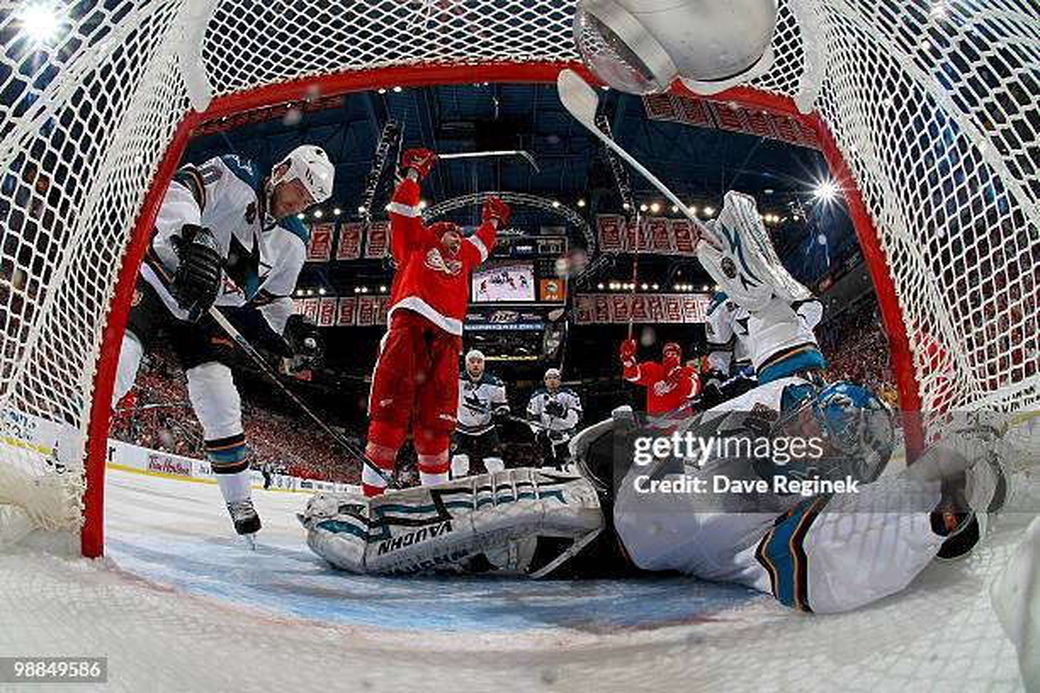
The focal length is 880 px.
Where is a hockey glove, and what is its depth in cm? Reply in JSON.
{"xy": [196, 270], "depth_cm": 276.9}
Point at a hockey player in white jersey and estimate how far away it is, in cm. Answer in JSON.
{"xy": [228, 272], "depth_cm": 368.6}
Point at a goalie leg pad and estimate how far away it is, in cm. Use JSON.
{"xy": [452, 523], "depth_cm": 264.7}
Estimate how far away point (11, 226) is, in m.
2.359
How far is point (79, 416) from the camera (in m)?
2.513
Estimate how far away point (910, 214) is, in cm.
270.0
